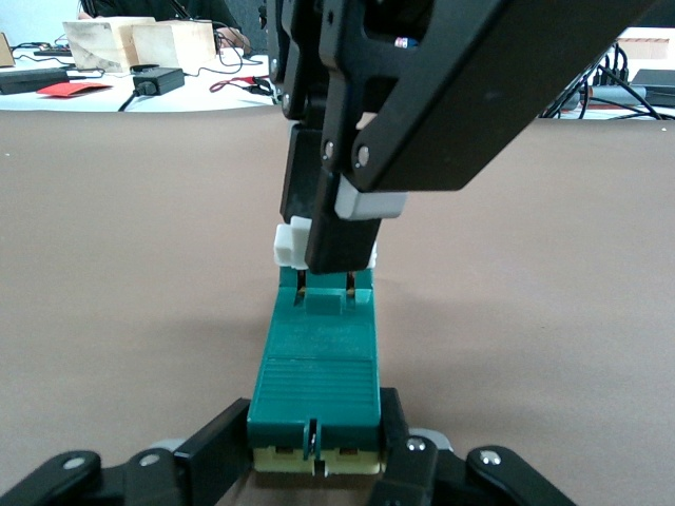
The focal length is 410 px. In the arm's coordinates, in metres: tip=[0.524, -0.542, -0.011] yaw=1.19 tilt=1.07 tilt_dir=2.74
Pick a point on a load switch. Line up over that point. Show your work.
Load switch: at (315, 369)
Spot straight below the gripper: (315, 412)
Gap right in the picture ≈ 0.002 m
Gap up in the picture ≈ -0.007 m, after correcting for the viewing angle (in raw pixels, the point is above the landing spot)
Picture right, in the arm's axes = (cos(yaw), sin(yaw)) = (cos(1.19), sin(1.19)) = (0.372, 0.928)
Picture up, in the arm's axes = (-sin(yaw), cos(yaw)) = (-0.928, 0.372)
Move = gap right × picture right + gap up × picture up = 0.002 × (0.372, 0.928) + (-0.007) × (-0.928, 0.372) = (0.007, -0.001) m
Goal = tip + move = (0.524, -0.542) + (0.007, -0.001) = (0.531, -0.543) m
Length of the move = √(0.007² + (-0.001)²) = 0.007 m
Lined up before the move (within 0.02 m)? 0.007 < 0.02, so yes
